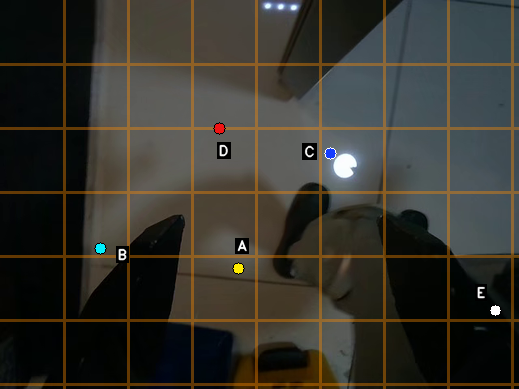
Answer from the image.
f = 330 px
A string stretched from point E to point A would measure 63.2 cm.
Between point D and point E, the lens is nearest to point E.
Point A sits 68.0 cm from the camera.
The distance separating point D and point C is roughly 22.5 cm.
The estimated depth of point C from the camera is 66.3 cm.
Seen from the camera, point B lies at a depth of 65.8 cm.
